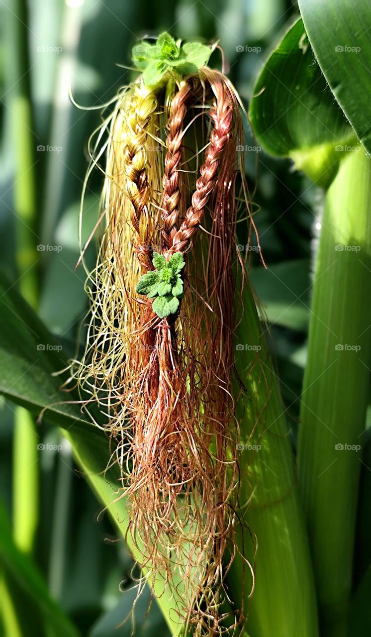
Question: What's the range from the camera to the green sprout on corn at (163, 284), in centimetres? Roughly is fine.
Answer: ~25 centimetres

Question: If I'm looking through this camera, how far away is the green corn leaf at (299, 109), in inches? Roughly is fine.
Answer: ~12 inches

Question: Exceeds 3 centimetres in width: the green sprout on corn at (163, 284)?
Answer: no

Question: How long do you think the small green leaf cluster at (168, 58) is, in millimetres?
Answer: ~27 millimetres

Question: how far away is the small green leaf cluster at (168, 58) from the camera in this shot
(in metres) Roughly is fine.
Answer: ~0.26 metres

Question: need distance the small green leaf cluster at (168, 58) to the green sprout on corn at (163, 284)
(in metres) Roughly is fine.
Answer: ~0.08 metres

